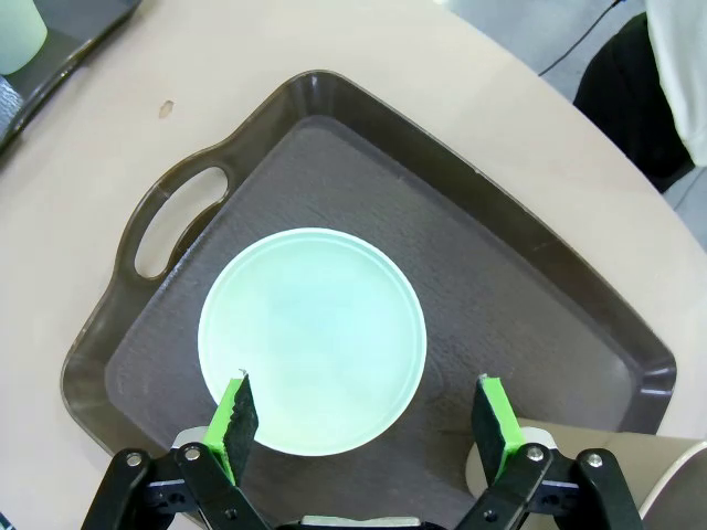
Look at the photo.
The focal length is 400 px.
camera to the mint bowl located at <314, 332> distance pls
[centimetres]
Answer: 21.3cm.
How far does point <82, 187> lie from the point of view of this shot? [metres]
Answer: The camera is 0.240m from point <82, 187>.
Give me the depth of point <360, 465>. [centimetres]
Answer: Around 23.5cm.
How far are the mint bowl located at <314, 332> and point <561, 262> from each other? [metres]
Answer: About 0.181m.
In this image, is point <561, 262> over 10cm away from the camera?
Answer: Yes.
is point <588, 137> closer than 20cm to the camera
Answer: No.
